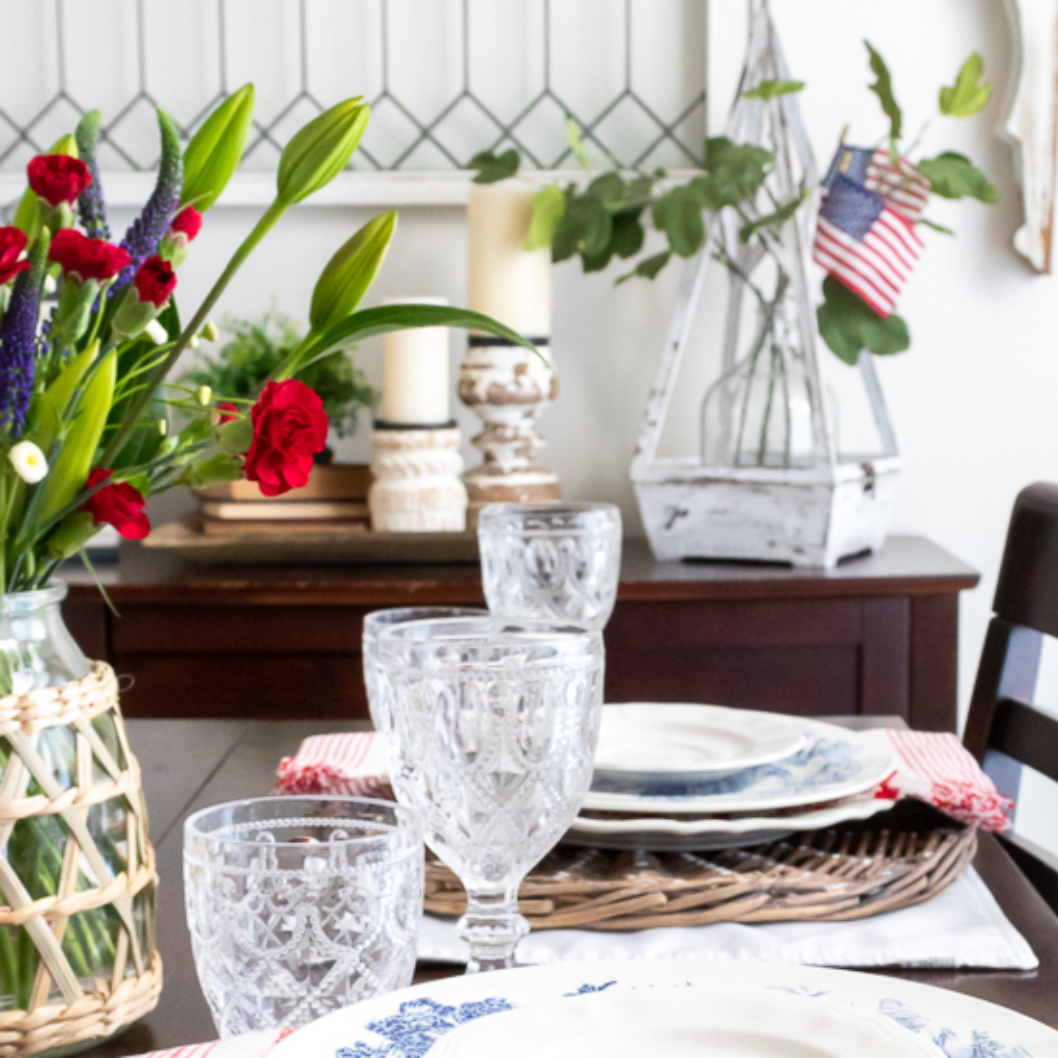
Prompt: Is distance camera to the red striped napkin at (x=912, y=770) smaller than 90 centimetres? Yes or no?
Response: No

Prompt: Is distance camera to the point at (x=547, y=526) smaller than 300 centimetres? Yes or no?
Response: Yes

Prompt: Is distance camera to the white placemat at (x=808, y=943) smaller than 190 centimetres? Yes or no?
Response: Yes

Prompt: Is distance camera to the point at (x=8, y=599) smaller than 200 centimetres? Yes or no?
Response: Yes

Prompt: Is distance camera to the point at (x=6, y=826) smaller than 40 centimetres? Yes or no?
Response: No

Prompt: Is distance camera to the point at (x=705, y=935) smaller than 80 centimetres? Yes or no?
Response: No

